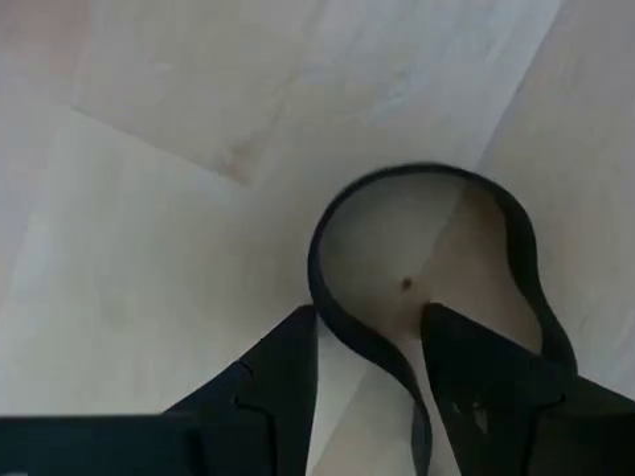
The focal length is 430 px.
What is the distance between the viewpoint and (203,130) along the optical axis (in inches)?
3.87

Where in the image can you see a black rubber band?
[422,179]

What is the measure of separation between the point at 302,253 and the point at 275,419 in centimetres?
4.9

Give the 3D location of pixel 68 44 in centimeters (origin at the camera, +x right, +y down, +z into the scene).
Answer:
(-5.5, -4.3, 9.5)

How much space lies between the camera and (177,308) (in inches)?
4.25

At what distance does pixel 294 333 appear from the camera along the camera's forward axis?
85 millimetres

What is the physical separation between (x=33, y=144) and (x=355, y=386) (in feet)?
0.320

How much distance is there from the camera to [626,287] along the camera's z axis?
0.341 ft

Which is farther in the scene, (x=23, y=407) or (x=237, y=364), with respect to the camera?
(x=23, y=407)

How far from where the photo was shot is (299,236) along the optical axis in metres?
0.103

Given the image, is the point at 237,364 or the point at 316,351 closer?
the point at 237,364

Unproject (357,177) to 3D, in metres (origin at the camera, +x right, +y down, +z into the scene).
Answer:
(0.009, -0.014, 0.100)

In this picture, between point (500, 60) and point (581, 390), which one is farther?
point (500, 60)

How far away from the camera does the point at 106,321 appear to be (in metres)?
0.109

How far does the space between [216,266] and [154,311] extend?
2.0cm

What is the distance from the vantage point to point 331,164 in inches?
3.91

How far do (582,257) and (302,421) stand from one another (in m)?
0.077

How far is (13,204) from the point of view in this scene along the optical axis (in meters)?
0.103
